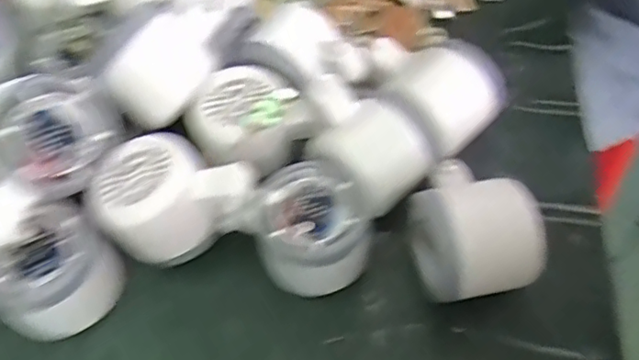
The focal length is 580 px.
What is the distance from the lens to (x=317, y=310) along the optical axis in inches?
12.67

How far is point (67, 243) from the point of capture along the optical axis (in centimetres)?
29.8

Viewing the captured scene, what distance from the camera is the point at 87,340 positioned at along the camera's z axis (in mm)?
324

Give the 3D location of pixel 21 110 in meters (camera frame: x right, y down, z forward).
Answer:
(-0.145, -0.034, 0.284)

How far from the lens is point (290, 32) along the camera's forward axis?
0.381 meters

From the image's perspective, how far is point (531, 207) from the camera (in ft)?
0.961

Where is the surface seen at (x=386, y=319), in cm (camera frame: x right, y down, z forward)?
(3.7, 7.6, 31.9)

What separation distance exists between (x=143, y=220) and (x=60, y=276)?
0.048 metres

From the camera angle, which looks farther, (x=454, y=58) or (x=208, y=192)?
(x=454, y=58)

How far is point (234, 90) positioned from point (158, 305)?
0.434 ft

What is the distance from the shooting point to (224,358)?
1.030 feet

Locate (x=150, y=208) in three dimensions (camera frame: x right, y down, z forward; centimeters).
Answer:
(-8.9, 1.5, 30.6)

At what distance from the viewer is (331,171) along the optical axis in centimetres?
31.5

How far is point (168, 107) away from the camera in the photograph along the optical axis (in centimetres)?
33.1

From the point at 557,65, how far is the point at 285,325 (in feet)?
0.845

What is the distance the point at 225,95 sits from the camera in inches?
13.68

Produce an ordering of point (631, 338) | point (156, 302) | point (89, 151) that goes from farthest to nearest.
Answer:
point (631, 338)
point (156, 302)
point (89, 151)

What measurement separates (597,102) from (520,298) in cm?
46.3

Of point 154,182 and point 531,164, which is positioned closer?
point 154,182

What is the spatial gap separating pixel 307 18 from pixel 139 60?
114 mm

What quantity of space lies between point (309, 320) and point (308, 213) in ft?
0.200

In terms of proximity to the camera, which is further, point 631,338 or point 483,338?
point 631,338

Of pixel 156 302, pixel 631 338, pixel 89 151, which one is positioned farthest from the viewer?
pixel 631 338
